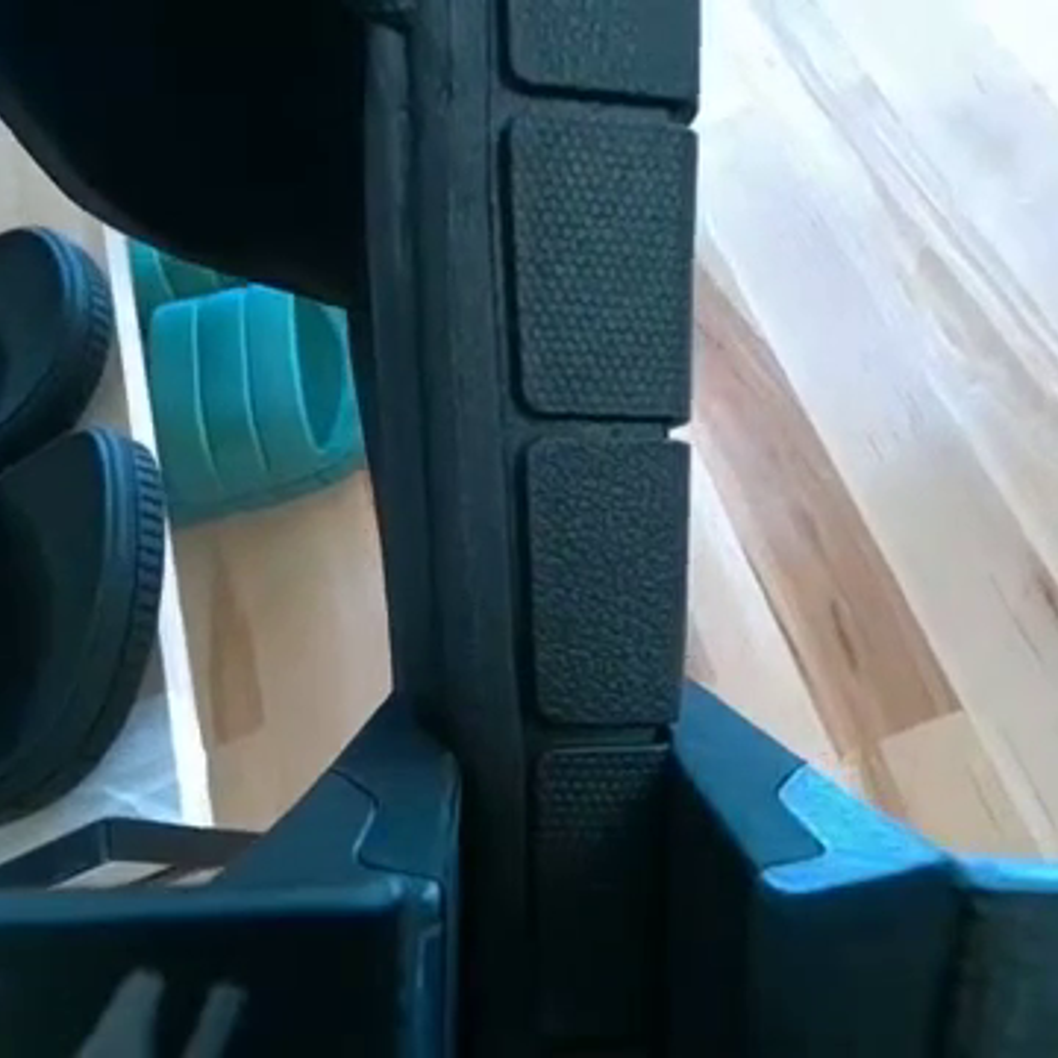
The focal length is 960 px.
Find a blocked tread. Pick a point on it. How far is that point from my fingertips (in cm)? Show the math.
Where the fingertips would meet: pixel (544, 693), depth ≈ 10.9 cm
Blocked tread: pixel (609, 636), depth ≈ 8.0 cm
Forward = object depth - fingertip depth = 8.0 - 10.9 = -2.9 cm
Right of the fingertips ≈ 0.3 cm
Down from the fingertips ≈ -1.0 cm
Distance = √(forward² + right² + down²) = √((-2.9)² + 0.3² + (-1.0)²) = 3.1 cm
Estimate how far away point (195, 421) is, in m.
0.45
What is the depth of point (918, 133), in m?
0.39
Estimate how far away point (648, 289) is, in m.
0.08
